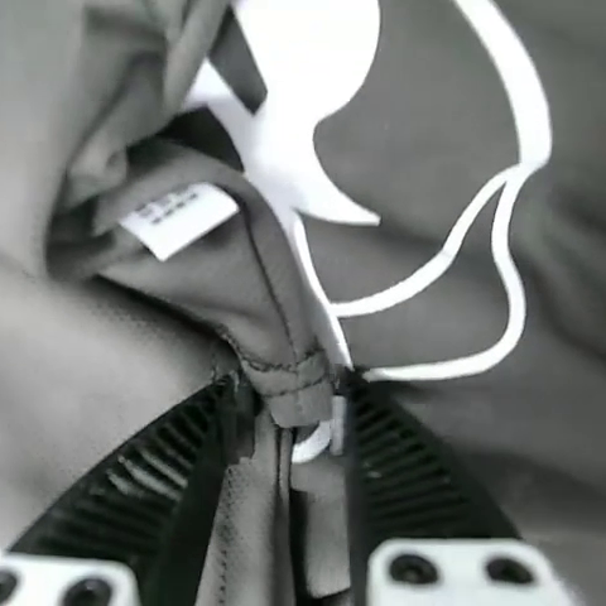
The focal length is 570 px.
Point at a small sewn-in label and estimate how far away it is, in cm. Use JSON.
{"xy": [177, 215], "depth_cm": 13.9}
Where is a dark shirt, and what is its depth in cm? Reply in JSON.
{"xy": [594, 226], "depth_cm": 11.5}
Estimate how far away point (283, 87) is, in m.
0.11
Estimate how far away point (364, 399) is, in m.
0.16
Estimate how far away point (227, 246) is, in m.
0.15
